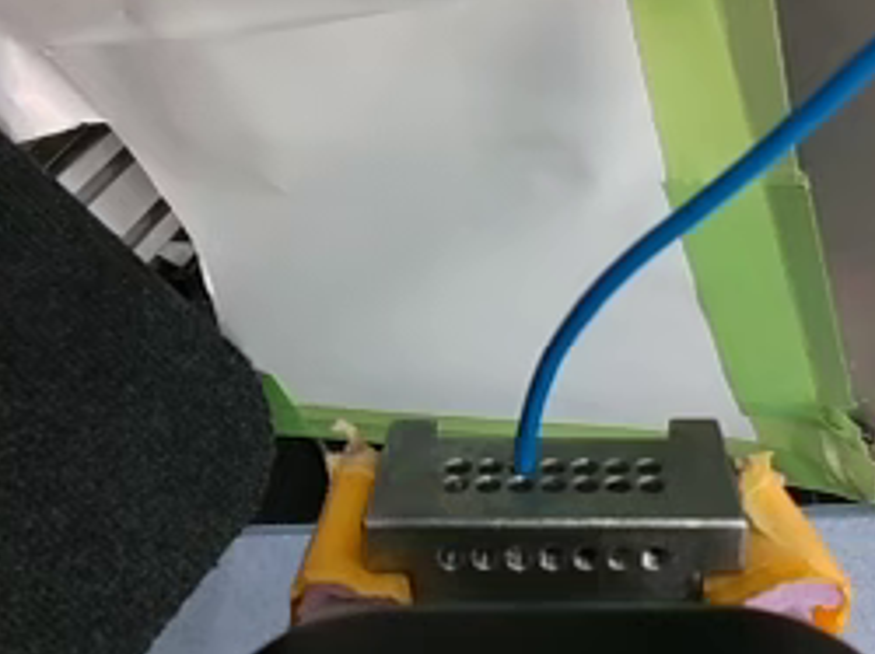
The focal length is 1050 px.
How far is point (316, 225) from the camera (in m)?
0.424
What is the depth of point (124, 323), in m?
0.473
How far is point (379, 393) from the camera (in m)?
0.484
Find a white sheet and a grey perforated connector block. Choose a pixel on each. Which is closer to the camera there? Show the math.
White sheet: at (351, 61), depth: about 34.9 cm
Grey perforated connector block: at (614, 529), depth: about 12.1 cm
Compare the depths: 12.1 < 34.9
Closer: grey perforated connector block
